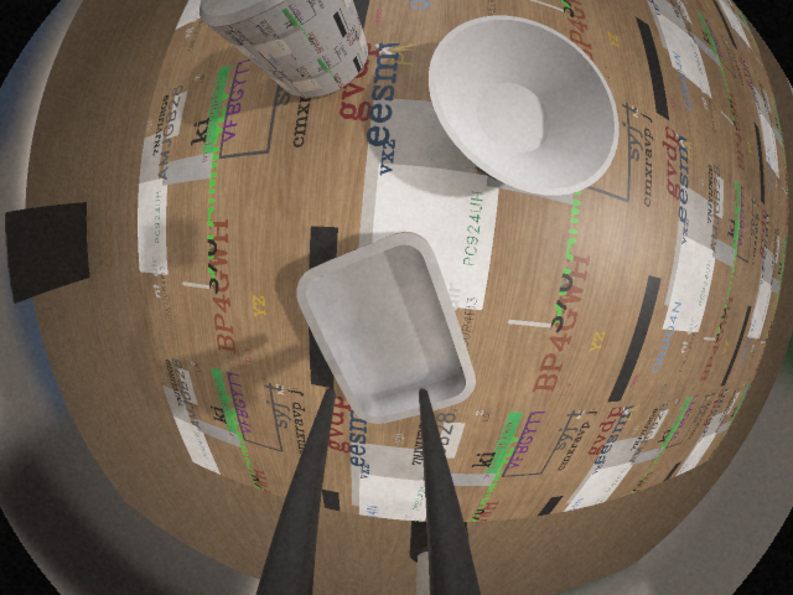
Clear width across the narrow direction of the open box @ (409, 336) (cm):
7.8
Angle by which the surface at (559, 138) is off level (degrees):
53
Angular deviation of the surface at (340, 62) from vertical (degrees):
0
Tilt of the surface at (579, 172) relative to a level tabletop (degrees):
54
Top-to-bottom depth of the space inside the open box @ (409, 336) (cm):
2.6
